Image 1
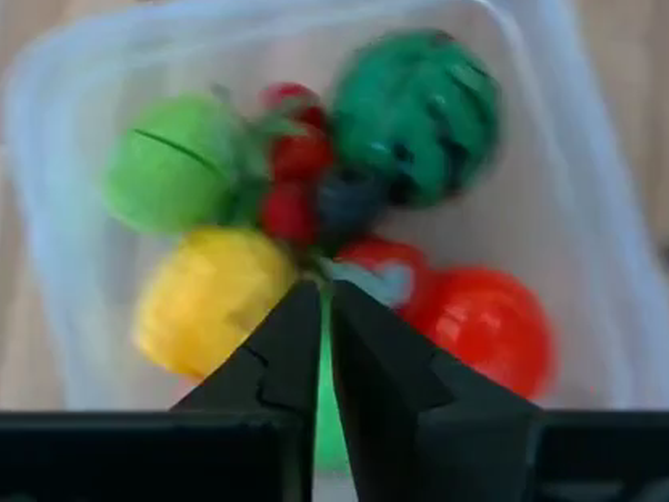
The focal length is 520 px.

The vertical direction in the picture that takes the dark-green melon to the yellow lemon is down.
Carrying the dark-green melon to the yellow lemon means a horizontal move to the left in the frame.
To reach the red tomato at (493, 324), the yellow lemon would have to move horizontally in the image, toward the right.
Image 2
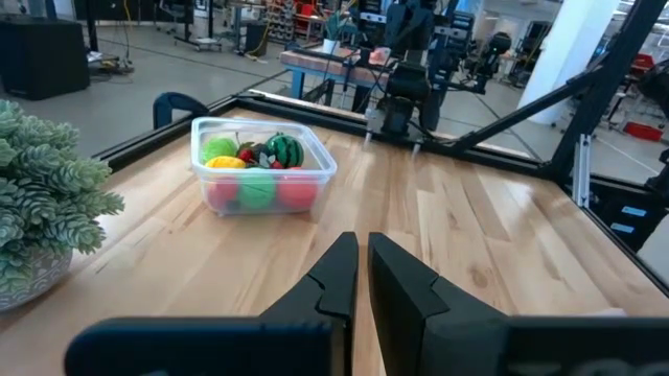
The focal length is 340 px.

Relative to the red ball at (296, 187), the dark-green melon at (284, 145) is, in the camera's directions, 2.6 cm to the left, 6.0 cm up and 8.0 cm forward.
